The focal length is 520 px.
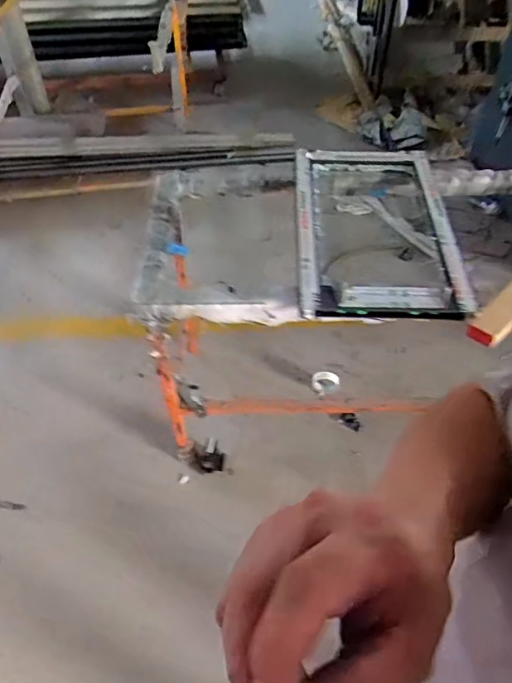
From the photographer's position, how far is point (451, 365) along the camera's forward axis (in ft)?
6.255

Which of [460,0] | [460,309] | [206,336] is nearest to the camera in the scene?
[460,309]

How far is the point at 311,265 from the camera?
1.129 metres

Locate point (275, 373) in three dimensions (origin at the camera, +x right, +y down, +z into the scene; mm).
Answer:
(68, 111, 1824)

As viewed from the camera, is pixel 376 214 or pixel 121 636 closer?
pixel 121 636

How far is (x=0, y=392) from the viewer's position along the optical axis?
1.874 metres

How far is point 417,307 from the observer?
3.507 feet

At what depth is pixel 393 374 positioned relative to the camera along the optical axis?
1.918 meters

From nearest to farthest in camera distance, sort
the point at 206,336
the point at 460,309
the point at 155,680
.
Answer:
the point at 460,309
the point at 155,680
the point at 206,336

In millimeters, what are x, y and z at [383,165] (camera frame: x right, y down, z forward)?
(340, -470, 1396)

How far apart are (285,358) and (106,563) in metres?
0.867

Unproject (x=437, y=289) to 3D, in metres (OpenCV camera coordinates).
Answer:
(0.379, -0.108, 1.088)

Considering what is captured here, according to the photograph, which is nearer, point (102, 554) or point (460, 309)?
point (460, 309)

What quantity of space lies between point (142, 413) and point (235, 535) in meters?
0.570

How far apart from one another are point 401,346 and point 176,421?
0.887 meters

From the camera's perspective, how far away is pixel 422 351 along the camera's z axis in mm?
1916

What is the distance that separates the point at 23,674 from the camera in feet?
4.371

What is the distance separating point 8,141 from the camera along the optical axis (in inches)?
97.95

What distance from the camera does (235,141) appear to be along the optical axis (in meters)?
2.536

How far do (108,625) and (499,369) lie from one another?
5.011 feet

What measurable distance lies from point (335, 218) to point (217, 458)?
4.120 feet

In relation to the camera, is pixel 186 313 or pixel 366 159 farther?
pixel 366 159

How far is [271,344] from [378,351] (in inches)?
15.81
